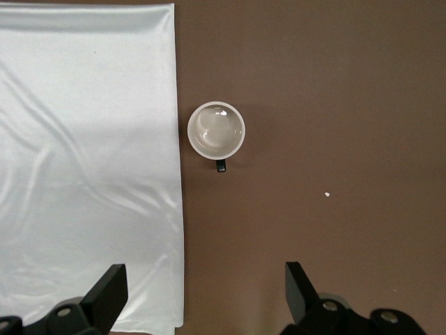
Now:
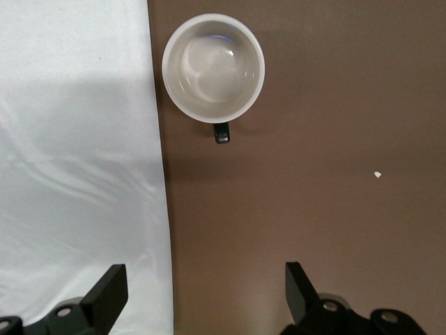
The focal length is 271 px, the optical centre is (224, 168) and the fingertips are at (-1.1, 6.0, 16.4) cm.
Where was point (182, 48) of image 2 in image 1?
[197, 115]
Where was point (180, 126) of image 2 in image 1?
[194, 162]
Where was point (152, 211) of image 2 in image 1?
[172, 221]
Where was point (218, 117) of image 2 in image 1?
[218, 156]
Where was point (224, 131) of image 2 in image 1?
[222, 165]
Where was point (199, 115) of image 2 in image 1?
[207, 154]
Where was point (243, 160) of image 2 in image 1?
[235, 184]
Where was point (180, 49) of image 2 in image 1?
[196, 117]
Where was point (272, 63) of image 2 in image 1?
[252, 123]
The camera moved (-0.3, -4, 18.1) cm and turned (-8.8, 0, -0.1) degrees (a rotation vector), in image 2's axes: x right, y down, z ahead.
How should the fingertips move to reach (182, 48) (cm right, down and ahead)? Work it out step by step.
In image 1: (197, 115)
Lens distortion: small
Without the rotation = (197, 115) rotated by (8.8, 0, 0.1) degrees = (196, 70)
Parallax in y = 70 − 48 = 22 px
Pixels from centre = 70 − 168 = -98 px
Depth = (focal length × move down − pixels from centre × move ahead) / parallax = (271 × (-4) − (-98) × 18.1) / 22 = (-1084 − (-1773.8)) / 22 = 689.8 / 22 = 31.4 cm
Right of the camera = (x − centre x) × depth / focal length = (182 − 224) × 31.4 / 271 = -4.9 cm
Down from the camera = (y − centre y) × depth / focal length = (48 − 168) × 31.4 / 271 = -13.9 cm
From the fingertips = (right, down, depth) − fingertips = (-4.9, -13.9, 31.4) − (-1.1, 6.0, 16.4) = (-3.8, -19.9, 15.0) cm
Is that point where the fingertips would close? no
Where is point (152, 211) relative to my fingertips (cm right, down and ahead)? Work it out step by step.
In image 1: (172, 221)
Lens distortion: small
Without the rotation = (172, 221) rotated by (8.8, 0, 0.1) degrees = (173, 179)
Parallax in y = 179 − 211 = -32 px
Pixels from centre = 179 − 168 = 11 px
Depth = (focal length × move down − pixels from centre × move ahead) / parallax = (271 × (-4) − 11 × 18.1) / (-32) = (-1084 − 199.1) / (-32) = -1283.1 / (-32) = 40.1 cm
Right of the camera = (x − centre x) × depth / focal length = (152 − 224) × 40.1 / 271 = -10.7 cm
Down from the camera = (y − centre y) × depth / focal length = (211 − 168) × 40.1 / 271 = 6.4 cm
From the fingertips = (right, down, depth) − fingertips = (-10.7, 6.4, 40.1) − (-1.1, 6.0, 16.4) = (-9.6, 0.4, 23.7) cm
Is that point where the fingertips would close? no
